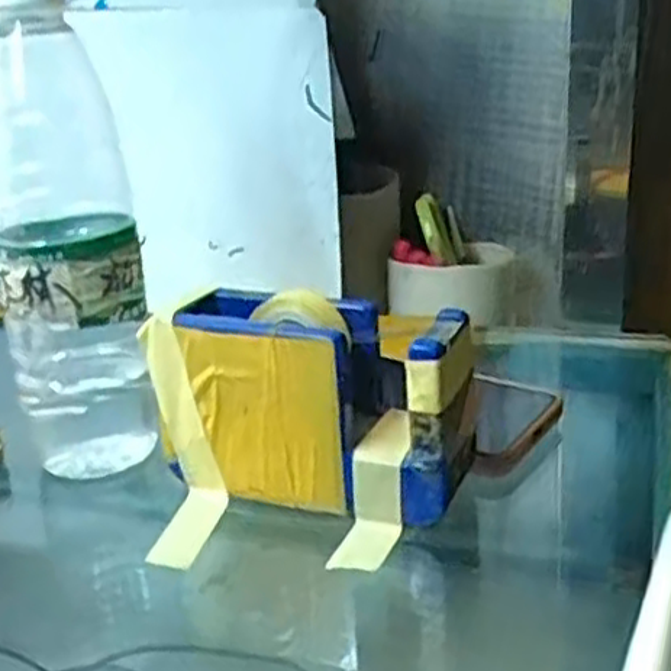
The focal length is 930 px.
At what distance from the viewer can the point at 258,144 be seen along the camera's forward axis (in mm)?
578

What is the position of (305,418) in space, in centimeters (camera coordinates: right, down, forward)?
(-1.2, 3.4, 38.1)

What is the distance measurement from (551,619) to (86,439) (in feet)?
1.002

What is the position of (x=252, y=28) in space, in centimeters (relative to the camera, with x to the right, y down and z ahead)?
(-5.0, -18.5, 55.4)

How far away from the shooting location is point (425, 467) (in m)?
0.365

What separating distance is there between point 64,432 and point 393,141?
1.144 ft

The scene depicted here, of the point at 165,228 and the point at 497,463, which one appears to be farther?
the point at 165,228

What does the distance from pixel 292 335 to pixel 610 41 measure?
27.6cm

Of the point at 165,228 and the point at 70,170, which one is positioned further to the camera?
the point at 165,228

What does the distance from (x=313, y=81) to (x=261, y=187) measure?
0.077 metres

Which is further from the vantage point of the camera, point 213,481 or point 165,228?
point 165,228

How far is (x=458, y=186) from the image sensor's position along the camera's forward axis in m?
0.668

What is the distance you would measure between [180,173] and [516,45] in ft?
0.784

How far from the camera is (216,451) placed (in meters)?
0.405

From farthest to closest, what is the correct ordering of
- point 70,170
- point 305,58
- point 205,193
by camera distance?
point 205,193 > point 305,58 > point 70,170

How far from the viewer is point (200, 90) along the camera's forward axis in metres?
0.581

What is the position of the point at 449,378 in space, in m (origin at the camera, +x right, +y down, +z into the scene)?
(0.044, 0.017, 0.359)

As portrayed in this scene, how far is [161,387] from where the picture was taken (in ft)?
1.332

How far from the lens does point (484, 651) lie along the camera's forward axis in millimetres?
537

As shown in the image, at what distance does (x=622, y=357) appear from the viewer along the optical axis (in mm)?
549

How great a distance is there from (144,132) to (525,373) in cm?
29.0

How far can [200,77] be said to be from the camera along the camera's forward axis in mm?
578

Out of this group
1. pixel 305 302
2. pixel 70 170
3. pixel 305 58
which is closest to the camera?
pixel 305 302
